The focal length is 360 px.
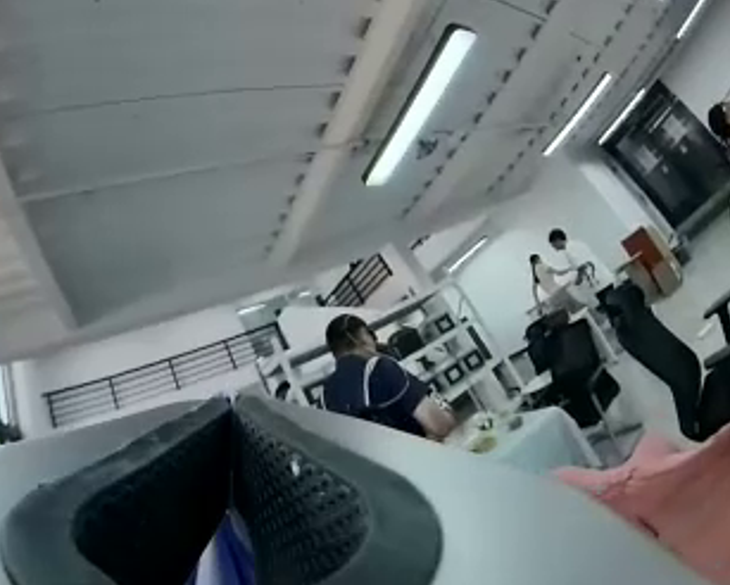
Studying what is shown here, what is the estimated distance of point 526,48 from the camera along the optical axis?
2.23 meters

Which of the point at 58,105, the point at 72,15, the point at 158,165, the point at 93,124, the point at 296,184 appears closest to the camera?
the point at 72,15

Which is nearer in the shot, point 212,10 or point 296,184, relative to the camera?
point 212,10

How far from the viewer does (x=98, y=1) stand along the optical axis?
2.399ft

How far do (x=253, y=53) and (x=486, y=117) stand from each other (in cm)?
209.8

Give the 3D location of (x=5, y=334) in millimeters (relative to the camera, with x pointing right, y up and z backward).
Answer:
(-2751, -482, -1925)

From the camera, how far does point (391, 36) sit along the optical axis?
62.95 inches

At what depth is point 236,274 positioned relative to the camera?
3.09 metres

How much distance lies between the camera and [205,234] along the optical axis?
233.1 cm

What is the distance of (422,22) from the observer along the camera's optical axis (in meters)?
1.61

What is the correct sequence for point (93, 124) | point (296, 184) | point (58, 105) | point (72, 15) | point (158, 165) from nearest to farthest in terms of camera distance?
point (72, 15)
point (58, 105)
point (93, 124)
point (158, 165)
point (296, 184)

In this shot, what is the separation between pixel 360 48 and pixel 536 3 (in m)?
1.34

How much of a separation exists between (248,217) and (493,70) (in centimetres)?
202.1

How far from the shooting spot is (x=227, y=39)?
3.821ft

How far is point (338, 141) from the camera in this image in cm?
214.8

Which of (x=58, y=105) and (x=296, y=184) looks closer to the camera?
(x=58, y=105)

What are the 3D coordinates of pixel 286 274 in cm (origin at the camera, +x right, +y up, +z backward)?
(-71.9, 15.8, -332.5)

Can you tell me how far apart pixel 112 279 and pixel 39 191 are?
1.12 meters

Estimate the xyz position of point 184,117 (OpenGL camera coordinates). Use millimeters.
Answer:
(-812, 822, -1393)

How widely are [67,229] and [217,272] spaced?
141.9 centimetres

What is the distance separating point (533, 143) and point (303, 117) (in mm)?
2806

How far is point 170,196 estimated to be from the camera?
5.941ft

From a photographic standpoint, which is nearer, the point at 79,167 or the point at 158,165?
the point at 79,167
